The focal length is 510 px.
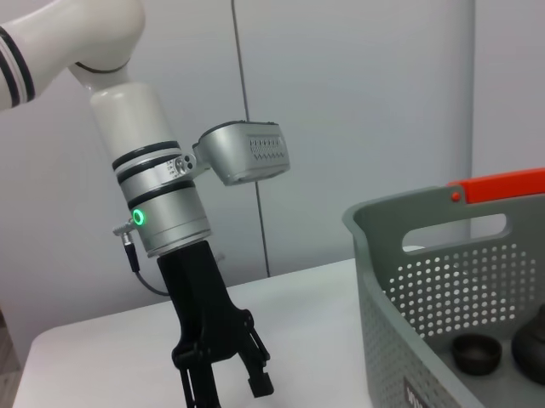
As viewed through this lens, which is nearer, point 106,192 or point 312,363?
point 312,363

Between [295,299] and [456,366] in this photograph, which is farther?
[295,299]

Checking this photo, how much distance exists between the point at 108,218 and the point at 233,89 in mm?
256

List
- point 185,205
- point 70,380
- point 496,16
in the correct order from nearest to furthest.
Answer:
point 185,205 < point 70,380 < point 496,16

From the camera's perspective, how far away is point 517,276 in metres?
0.546

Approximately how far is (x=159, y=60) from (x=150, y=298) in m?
0.357

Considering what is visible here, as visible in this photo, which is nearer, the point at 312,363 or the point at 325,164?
the point at 312,363

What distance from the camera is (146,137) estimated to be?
421 millimetres

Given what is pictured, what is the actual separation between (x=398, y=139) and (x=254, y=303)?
12.96 inches

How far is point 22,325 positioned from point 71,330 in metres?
0.128

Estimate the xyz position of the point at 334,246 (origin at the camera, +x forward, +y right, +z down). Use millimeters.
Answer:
(827, 90, 63)

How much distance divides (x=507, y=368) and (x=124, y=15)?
49.2 centimetres

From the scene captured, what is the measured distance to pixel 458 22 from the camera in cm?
74.4

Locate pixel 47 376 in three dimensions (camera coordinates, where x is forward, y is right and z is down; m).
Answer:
(0.608, -0.269, 0.198)

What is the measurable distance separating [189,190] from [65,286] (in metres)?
0.433

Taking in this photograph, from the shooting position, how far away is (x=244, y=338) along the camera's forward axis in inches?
17.59

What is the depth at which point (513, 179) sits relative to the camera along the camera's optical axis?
1.683ft

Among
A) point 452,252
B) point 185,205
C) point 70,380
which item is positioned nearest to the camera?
point 185,205

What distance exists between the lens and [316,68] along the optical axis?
2.380 ft

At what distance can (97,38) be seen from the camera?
15.49 inches

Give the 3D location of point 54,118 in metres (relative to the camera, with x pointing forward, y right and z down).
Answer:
(0.685, -0.294, -0.117)

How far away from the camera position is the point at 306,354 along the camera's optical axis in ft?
1.915

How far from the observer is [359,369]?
54.8cm
